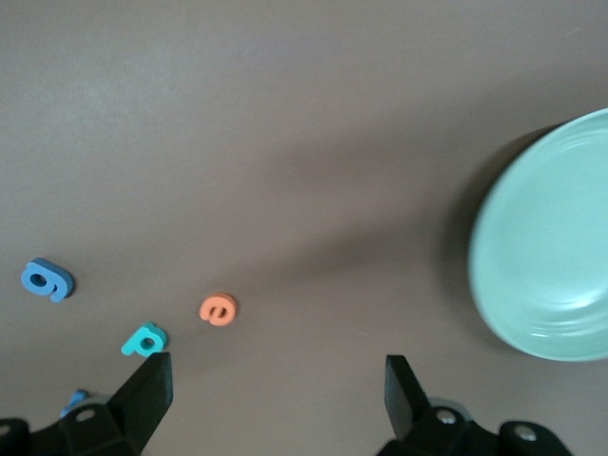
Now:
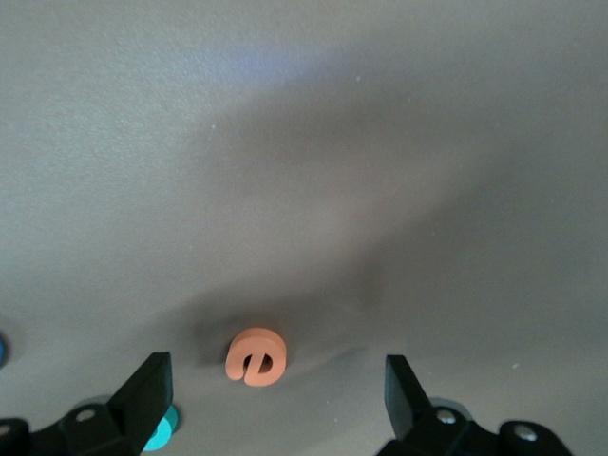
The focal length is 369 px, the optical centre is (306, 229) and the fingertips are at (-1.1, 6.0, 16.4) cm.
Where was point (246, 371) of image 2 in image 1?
[211, 316]
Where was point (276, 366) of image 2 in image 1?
[229, 315]
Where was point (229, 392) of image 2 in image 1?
[200, 327]
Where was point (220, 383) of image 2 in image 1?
[195, 321]
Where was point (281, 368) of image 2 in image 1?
[232, 316]
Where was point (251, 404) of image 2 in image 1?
[212, 336]
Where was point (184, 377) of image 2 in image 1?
[175, 318]
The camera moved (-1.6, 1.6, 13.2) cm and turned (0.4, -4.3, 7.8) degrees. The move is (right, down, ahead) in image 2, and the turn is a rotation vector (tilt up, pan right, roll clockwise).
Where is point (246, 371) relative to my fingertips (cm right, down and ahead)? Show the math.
In image 1: (211, 316)
Lens distortion: small
With the camera's turn undone = (211, 316) rotated by (-0.4, 4.3, -7.8) degrees = (252, 327)
Parallax in y = 327 − 371 = -44 px
Pixels from centre = 327 − 229 = 98 px
Depth = (focal length × move down − pixels from centre × move ahead) ÷ parallax = (369 × 1.6 − 98 × 13.2) ÷ (-44) = (590.4 − 1293.6) ÷ (-44) = -703.2 ÷ (-44) = 16.0 cm
Right of the camera = (x − centre x) × depth ÷ focal length = (246 − 306) × 16.0 ÷ 369 = -2.6 cm
Down from the camera = (y − centre y) × depth ÷ focal length = (371 − 229) × 16.0 ÷ 369 = 6.2 cm
From the fingertips = (right, down, depth) − fingertips = (-2.6, 6.2, 16.0) − (-1.1, 6.0, 16.4) = (-1.5, 0.2, -0.4) cm
Would the fingertips close on that exact spot? yes
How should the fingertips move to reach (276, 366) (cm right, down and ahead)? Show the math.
In image 1: (229, 315)
Lens distortion: small
With the camera's turn undone = (229, 315) rotated by (-0.4, 4.3, -7.8) degrees = (270, 324)
Parallax in y = 324 − 366 = -42 px
Pixels from centre = 324 − 229 = 95 px
Depth = (focal length × move down − pixels from centre × move ahead) ÷ parallax = (369 × 1.6 − 95 × 13.2) ÷ (-42) = (590.4 − 1254) ÷ (-42) = -663.6 ÷ (-42) = 15.8 cm
Right of the camera = (x − centre x) × depth ÷ focal length = (276 − 306) × 15.8 ÷ 369 = -1.3 cm
Down from the camera = (y − centre y) × depth ÷ focal length = (366 − 229) × 15.8 ÷ 369 = 5.9 cm
From the fingertips = (right, down, depth) − fingertips = (-1.3, 5.9, 15.8) − (-1.1, 6.0, 16.4) = (-0.2, -0.1, -0.6) cm
Would the fingertips close on that exact spot? yes
